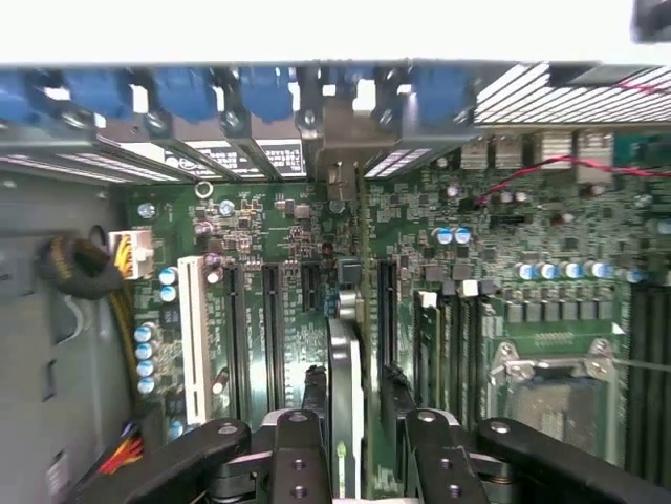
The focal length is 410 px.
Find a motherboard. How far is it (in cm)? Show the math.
Position in the image: (490, 288)
Endpoints: (138, 356), (634, 290)
Size in the image = sqrt((634 - 138)^2 + (356 - 290)^2) = 500 px
Real size ≈ 27.5 cm
Depth = focal length * real size / size in the image = 410 * 27.5 / 500 = 22.6 cm
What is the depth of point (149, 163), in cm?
15.0
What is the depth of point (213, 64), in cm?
7.0
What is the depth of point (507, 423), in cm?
10.3
